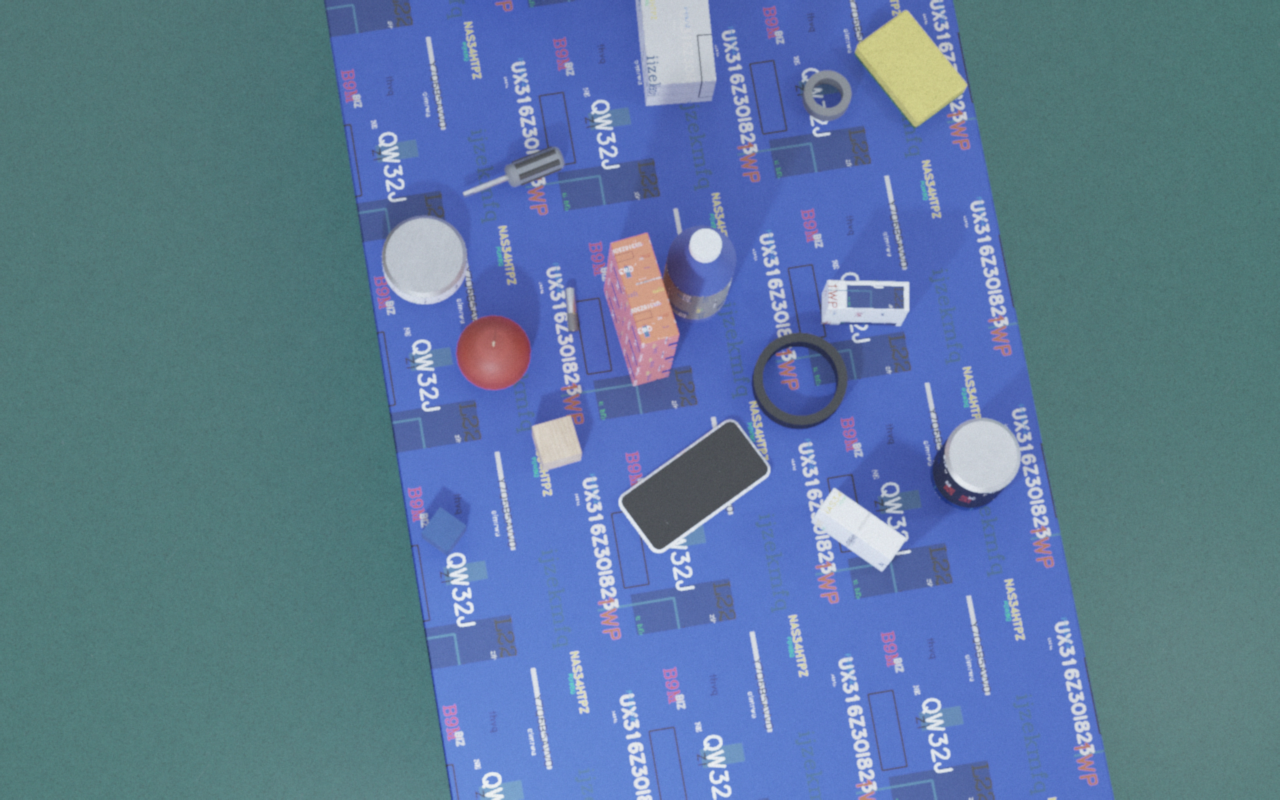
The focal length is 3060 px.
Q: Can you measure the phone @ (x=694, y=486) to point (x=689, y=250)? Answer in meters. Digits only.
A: 0.26
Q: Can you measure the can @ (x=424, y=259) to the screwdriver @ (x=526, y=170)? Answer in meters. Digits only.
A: 0.14
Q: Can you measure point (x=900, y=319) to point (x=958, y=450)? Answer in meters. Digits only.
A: 0.18
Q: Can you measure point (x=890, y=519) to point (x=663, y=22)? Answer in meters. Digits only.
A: 0.55
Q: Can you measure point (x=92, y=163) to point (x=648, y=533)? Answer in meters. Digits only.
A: 1.31
